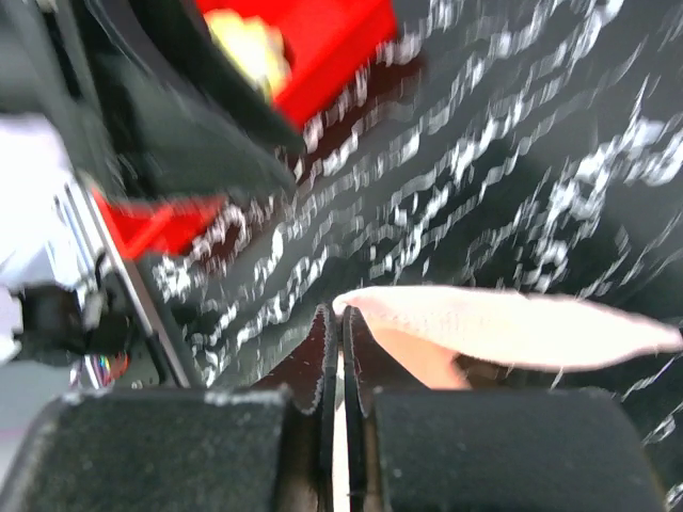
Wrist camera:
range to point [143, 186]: 0.191m
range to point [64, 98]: 0.158m
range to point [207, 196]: 0.201m
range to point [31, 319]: 0.438m
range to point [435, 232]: 0.418m
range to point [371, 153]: 0.467m
